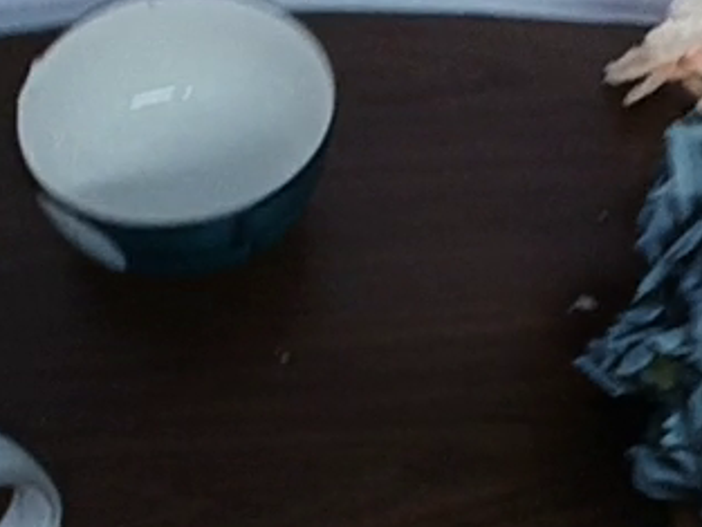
1. From the camera's point of view, which is nearer: pixel [272, 205] or pixel [539, 146]?
Pixel [272, 205]
2. What's the difference between how far pixel [521, 108] is and how far pixel [418, 301] is from the camera?
61 mm
3. distance from camera to pixel [211, 131]?
286 mm
